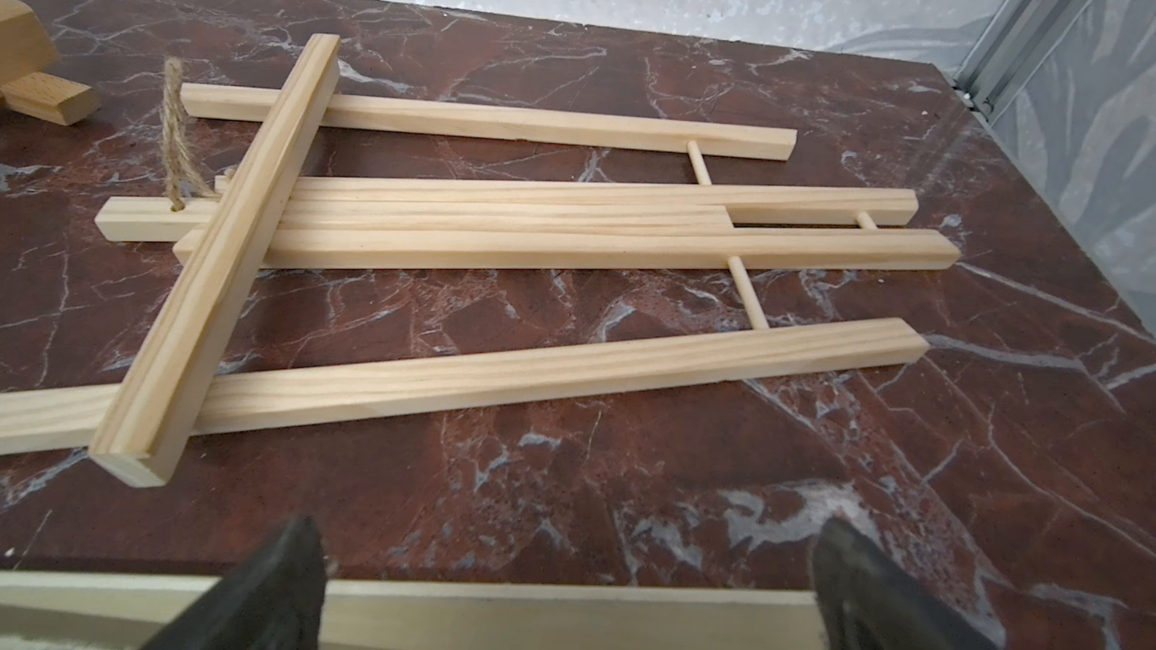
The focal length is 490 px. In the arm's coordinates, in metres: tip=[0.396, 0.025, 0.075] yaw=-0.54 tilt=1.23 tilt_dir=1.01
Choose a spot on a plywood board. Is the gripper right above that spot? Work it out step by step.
Plywood board: at (523, 627)
Where the gripper would land: (551, 610)
Offset right in the picture ≈ -0.007 m
Offset up in the picture ≈ -0.004 m
Picture right, in the arm's axes = (cos(yaw), sin(yaw)) = (cos(-0.54), sin(-0.54)) = (0.858, -0.514)
Picture up, in the arm's axes = (-sin(yaw), cos(yaw)) = (0.514, 0.858)
Move = offset right × picture right + offset up × picture up = -0.007 × (0.858, -0.514) + (-0.004) × (0.514, 0.858) = (-0.008, 0.000) m
New position = tip + move = (0.396, 0.025) + (-0.008, 0.000) = (0.388, 0.025) m
Length of the move = √((-0.008)² + 0.000²) = 0.008 m
Lined up (within 0.02 m)? 0.008 < 0.02, so yes
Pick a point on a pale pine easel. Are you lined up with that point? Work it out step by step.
Pale pine easel: at (485, 241)
Where the gripper would land: (551, 610)
Offset right in the picture ≈ -0.033 m
Offset up in the picture ≈ 0.125 m
Picture right, in the arm's axes = (cos(yaw), sin(yaw)) = (cos(-0.54), sin(-0.54)) = (0.858, -0.514)
Picture up, in the arm's axes = (-sin(yaw), cos(yaw)) = (0.514, 0.858)
Move = offset right × picture right + offset up × picture up = -0.033 × (0.858, -0.514) + 0.125 × (0.514, 0.858) = (0.036, 0.124) m
New position = tip + move = (0.396, 0.025) + (0.036, 0.124) = (0.432, 0.149) m
Length of the move = √(0.036² + 0.124²) = 0.129 m
Lined up (within 0.02 m)? 0.129 ≥ 0.02, so no
